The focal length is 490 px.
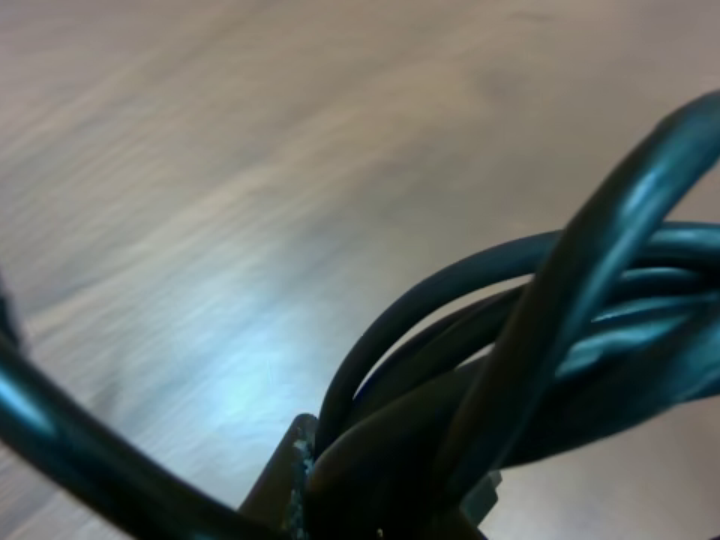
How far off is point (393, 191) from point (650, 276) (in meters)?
0.267

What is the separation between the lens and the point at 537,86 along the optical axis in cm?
39.1

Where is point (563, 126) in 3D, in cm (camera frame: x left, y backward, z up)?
(-15.9, -37.7, 11.2)

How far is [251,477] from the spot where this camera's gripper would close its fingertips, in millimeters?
165

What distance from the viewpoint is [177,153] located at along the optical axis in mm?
305

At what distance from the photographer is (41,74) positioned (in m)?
0.312

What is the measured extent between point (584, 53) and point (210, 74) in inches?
12.40

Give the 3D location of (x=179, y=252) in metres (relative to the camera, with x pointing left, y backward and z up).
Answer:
(0.103, -0.278, 0.010)

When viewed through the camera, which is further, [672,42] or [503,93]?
[672,42]

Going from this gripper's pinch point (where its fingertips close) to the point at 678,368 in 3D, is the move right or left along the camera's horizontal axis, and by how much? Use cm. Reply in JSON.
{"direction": "right", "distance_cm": 3.4}

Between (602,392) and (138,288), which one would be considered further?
(138,288)

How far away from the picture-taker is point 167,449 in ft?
0.771

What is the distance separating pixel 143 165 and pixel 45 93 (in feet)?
0.268

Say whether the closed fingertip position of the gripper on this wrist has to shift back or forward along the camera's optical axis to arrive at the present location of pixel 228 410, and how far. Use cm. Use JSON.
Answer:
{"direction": "forward", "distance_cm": 15.2}

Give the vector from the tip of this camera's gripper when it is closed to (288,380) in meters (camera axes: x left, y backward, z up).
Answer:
(0.038, -0.164, -0.025)

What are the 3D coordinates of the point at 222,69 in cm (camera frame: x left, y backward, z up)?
(9.6, -34.0, 14.0)

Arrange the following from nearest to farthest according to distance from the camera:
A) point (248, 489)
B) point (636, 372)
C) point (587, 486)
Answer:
point (636, 372)
point (248, 489)
point (587, 486)

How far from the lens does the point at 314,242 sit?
11.67 inches

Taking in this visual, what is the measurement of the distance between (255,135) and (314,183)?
0.170 ft

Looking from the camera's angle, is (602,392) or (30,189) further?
(30,189)

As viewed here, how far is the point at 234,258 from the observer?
0.282m

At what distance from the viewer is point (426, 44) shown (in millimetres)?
388

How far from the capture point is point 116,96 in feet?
1.032

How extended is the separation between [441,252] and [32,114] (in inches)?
10.50

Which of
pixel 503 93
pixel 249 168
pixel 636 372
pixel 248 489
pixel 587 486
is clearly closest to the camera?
pixel 636 372

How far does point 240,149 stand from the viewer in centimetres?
31.4

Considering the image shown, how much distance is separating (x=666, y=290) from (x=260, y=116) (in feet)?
1.007
